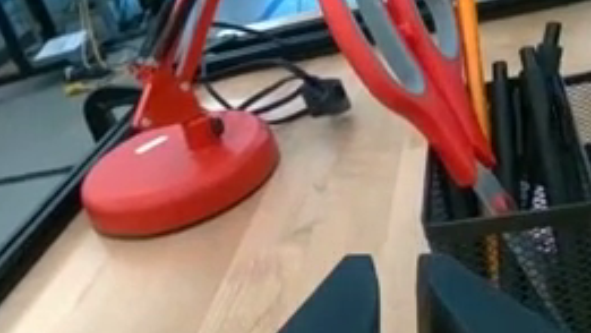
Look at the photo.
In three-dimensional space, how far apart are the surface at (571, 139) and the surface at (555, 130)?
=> Close to 0.010 meters.
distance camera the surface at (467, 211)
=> About 0.265 meters.
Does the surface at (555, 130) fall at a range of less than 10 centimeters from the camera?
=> Nope.
